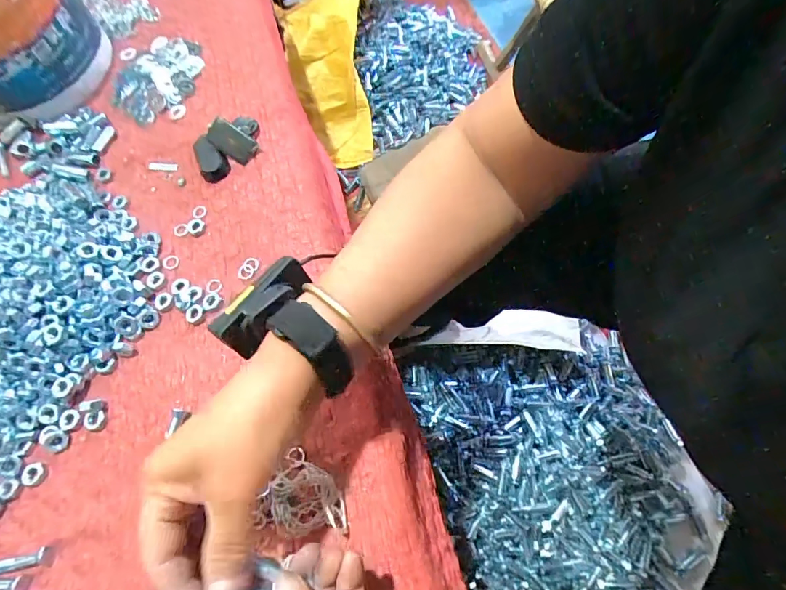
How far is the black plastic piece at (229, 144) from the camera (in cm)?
45.6
